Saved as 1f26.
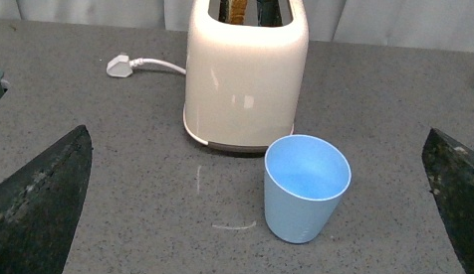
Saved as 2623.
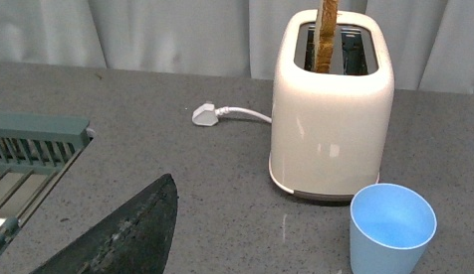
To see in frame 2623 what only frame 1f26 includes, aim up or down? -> Down.
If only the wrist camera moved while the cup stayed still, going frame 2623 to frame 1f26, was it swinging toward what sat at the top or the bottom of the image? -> The bottom.
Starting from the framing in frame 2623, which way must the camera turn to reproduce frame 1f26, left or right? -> Right.
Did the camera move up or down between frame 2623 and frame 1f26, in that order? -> Down.
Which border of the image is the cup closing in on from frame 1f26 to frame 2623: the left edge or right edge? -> Right edge.
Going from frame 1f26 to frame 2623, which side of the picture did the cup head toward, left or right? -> Right.
